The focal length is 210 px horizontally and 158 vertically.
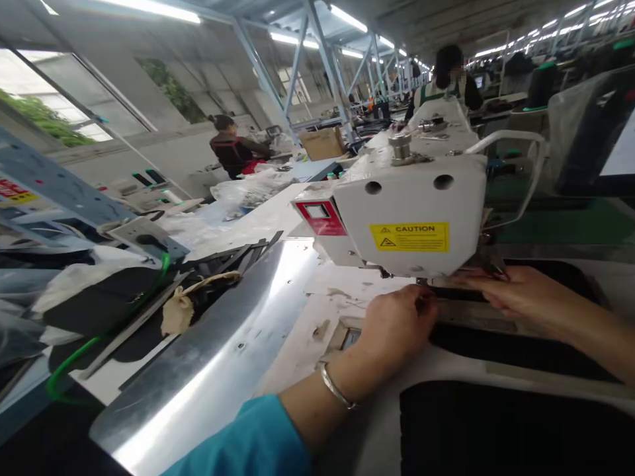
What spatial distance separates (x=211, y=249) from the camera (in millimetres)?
732

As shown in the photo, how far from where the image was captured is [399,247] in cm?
18.2

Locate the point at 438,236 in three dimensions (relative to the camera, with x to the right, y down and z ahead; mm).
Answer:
(96, -2, 153)

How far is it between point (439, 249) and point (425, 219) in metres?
0.042

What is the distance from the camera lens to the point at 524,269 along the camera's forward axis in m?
0.192

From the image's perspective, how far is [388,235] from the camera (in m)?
0.176

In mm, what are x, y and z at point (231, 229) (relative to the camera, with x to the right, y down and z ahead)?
(-297, -40, 824)

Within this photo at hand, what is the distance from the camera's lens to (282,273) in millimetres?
2002

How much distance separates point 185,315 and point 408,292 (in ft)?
1.360

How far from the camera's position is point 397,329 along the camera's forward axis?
7.96 inches

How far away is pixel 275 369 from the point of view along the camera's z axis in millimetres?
291

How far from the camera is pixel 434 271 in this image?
19.6cm

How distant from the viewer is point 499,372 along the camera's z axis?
183mm

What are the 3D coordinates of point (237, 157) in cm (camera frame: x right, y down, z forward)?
(-84.8, -119.3, 256.3)
